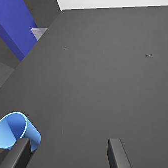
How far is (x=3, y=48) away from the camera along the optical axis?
2153 mm

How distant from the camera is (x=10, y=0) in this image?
114.9cm

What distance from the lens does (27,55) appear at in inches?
23.16

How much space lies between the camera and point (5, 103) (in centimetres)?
46.2

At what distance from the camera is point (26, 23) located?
1.288 m

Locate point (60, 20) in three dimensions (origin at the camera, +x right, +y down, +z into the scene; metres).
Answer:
(-0.099, -0.261, 0.681)

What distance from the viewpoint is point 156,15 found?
0.527m

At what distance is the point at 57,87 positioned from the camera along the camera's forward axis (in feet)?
1.459

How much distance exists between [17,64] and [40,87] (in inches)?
60.95

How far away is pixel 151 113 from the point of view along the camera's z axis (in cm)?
32.4

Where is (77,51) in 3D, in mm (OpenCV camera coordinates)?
(-23, -104, 524)

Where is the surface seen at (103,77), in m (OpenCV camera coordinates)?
(0.052, -0.015, 0.422)

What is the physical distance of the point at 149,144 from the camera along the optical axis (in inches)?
11.20
